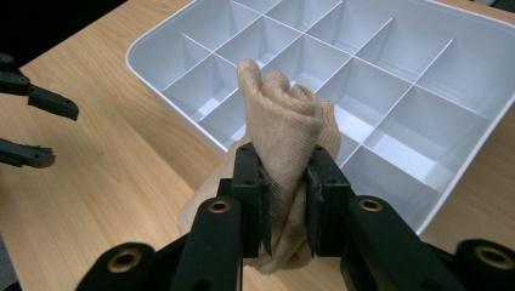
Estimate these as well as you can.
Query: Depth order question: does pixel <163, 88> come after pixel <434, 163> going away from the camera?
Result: yes
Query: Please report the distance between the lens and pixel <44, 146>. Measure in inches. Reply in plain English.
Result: 13.3 in or so.
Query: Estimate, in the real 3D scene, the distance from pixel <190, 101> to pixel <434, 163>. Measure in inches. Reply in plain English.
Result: Around 10.2 in.
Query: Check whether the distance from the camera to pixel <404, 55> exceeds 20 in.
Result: no
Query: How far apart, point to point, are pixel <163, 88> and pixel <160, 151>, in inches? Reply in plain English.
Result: About 3.2 in.
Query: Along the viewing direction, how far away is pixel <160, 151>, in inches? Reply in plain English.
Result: The depth is 12.0 in.
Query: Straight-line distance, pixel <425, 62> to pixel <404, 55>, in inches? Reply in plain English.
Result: It comes to 1.0 in.
